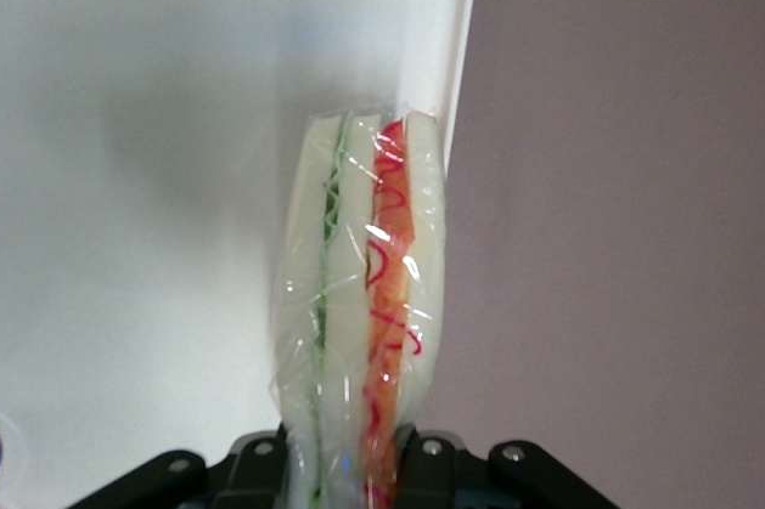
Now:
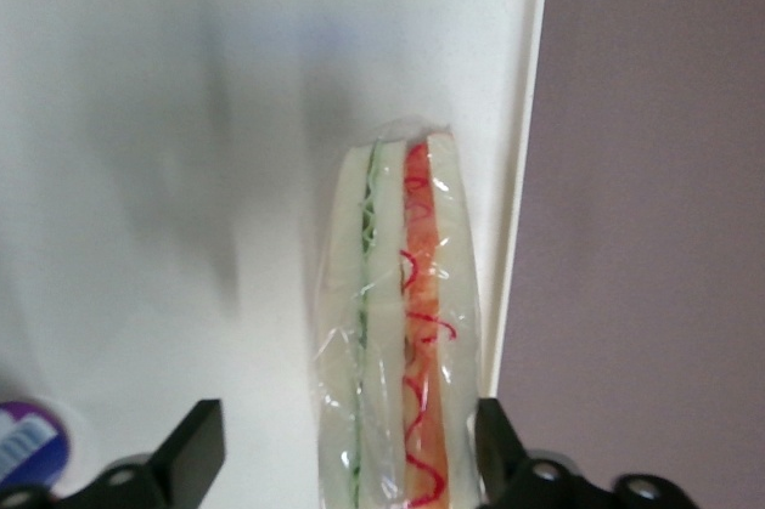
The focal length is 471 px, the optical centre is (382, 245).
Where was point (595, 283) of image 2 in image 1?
[502, 312]
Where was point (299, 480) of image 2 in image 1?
hidden
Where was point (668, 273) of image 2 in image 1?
[562, 306]
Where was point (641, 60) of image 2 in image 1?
[543, 127]
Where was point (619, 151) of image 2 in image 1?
[524, 201]
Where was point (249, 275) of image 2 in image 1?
[194, 294]
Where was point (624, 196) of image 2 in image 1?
[527, 239]
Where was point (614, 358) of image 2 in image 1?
[517, 377]
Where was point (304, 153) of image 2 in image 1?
[250, 188]
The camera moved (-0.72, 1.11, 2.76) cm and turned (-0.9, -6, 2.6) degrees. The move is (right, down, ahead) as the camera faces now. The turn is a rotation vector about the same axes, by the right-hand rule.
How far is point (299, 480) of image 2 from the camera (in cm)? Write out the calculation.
In image 1: hidden, so can't triangulate
Estimated depth ≈ 24.2 cm
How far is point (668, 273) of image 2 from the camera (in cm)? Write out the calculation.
In image 1: (562, 306)
Lens distortion: small
Without the rotation = (562, 306) rotated by (0.9, 6, -2.6) degrees = (623, 291)
Parallax in x = 623 - 668 = -45 px
Pixels from centre = 623 - 382 = 241 px
Depth = (focal length * move right - pixels from centre * move ahead) / parallax = (471 * (-0.72) - 241 * 2.76) / (-45) = (-339.12 - 665.16) / (-45) = -1004.28 / (-45) = 22.3 cm
